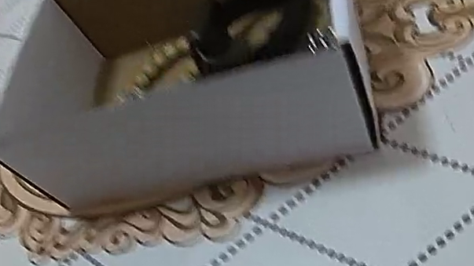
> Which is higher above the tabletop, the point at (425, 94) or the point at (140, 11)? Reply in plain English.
Of the point at (425, 94) and the point at (140, 11), the point at (140, 11) is higher.
